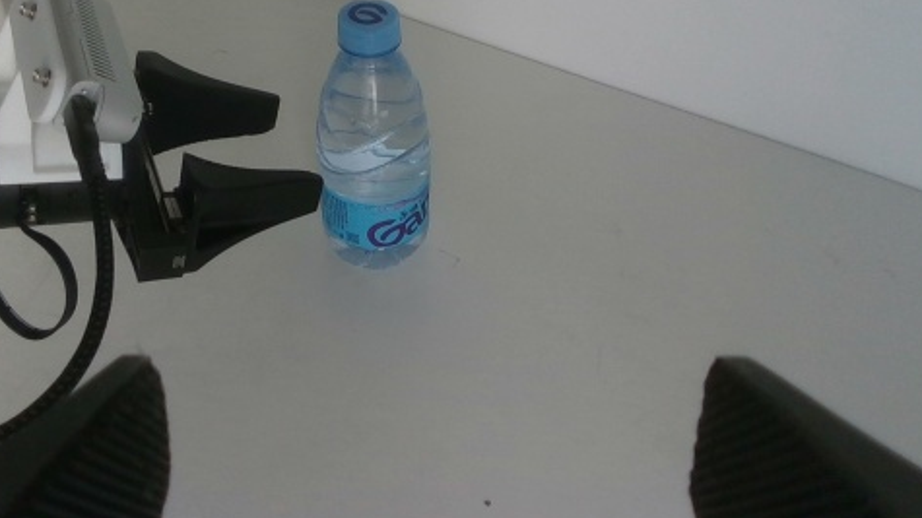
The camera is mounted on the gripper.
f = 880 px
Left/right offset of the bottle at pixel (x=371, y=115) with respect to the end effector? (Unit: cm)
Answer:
Left 1.8 centimetres.
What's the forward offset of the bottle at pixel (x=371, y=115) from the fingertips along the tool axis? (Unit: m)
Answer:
~0.349 metres.
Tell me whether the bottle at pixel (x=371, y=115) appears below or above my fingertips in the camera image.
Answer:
Above.
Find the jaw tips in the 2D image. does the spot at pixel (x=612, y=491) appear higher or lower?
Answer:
Lower.
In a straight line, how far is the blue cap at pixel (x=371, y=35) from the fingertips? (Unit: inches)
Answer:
~13.6 inches.
